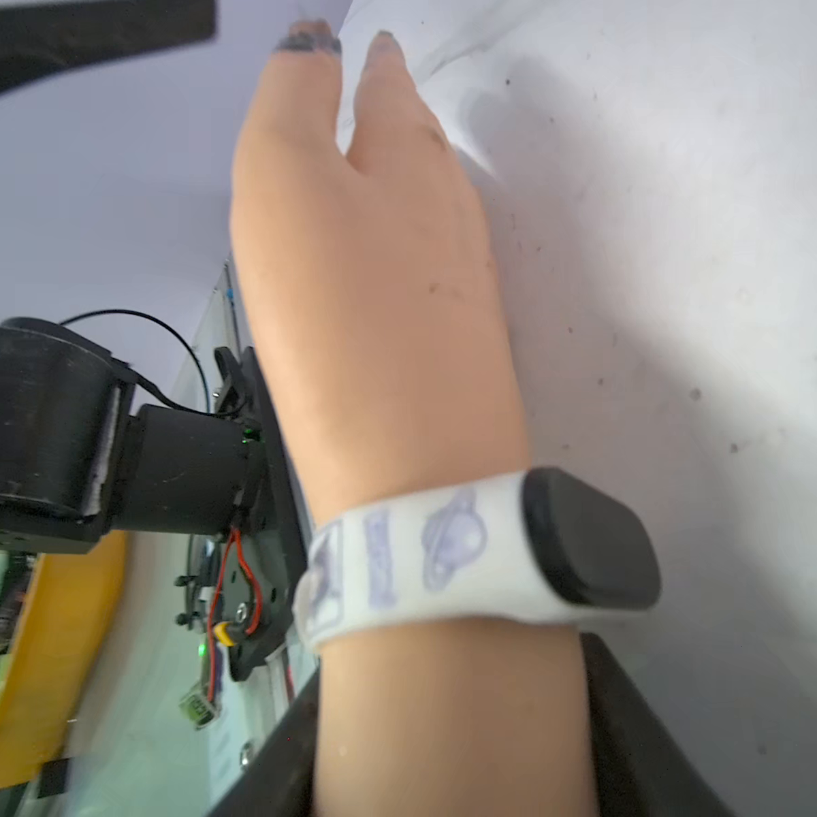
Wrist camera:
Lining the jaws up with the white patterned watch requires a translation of 0.2 in to the left and 1.6 in up.
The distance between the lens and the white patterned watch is 2.5 in.
